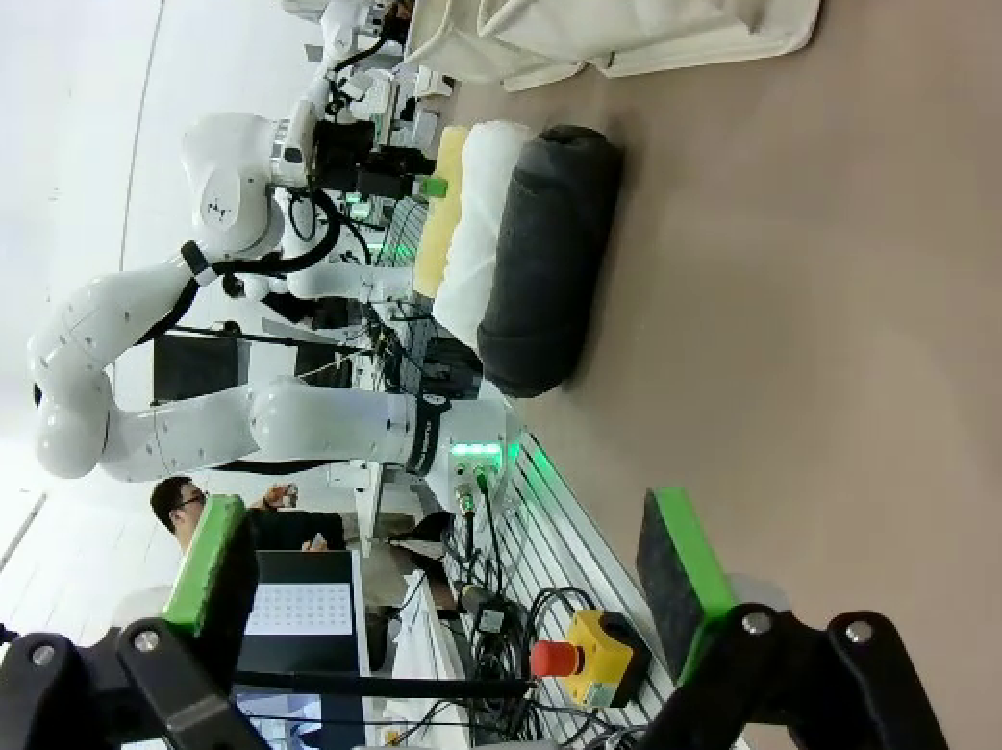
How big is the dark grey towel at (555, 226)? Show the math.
Physical span ~ 21.1 cm
Edges: (519, 397), (577, 128)
Span in pixels = sqrt((577 - 519)**2 + (397 - 128)**2) = 275 px
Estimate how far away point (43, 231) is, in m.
3.827
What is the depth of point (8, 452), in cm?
368.1
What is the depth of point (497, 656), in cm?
92.0
